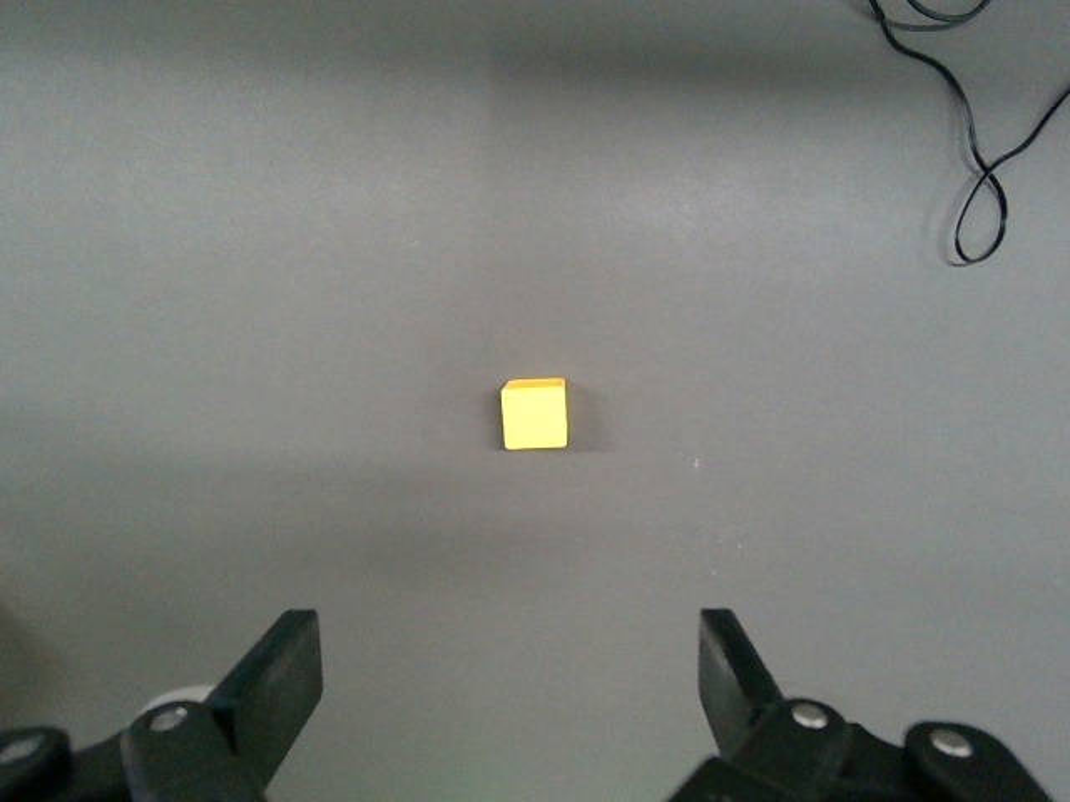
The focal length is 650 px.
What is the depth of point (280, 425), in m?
0.585
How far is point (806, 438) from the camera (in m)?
0.565
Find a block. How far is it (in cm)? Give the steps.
Pixel: (535, 413)
Endpoints: (500, 413), (569, 413)
Size in pixels = 569 - 500 = 69 px
Physical size: about 5.5 cm
Distance from the camera = focal length * physical size / size in pixels = 650 * 5.5 / 69 = 51.8 cm
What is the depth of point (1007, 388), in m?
0.549
